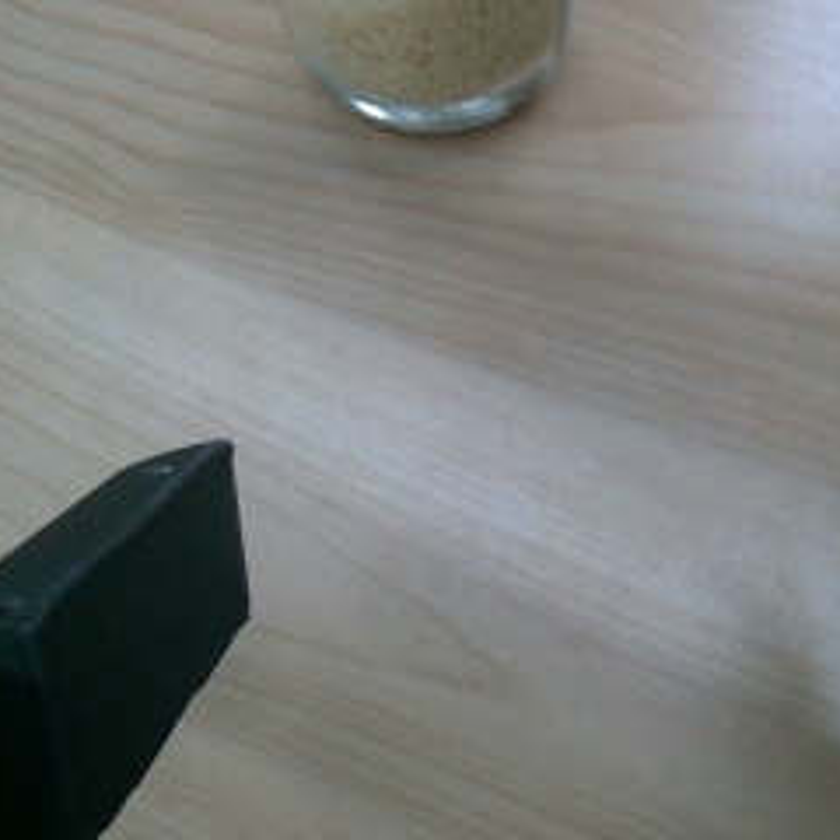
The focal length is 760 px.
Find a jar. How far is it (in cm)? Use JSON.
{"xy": [432, 64], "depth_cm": 14.0}
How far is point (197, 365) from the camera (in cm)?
13.7
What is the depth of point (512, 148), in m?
0.162
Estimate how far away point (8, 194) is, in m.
0.152
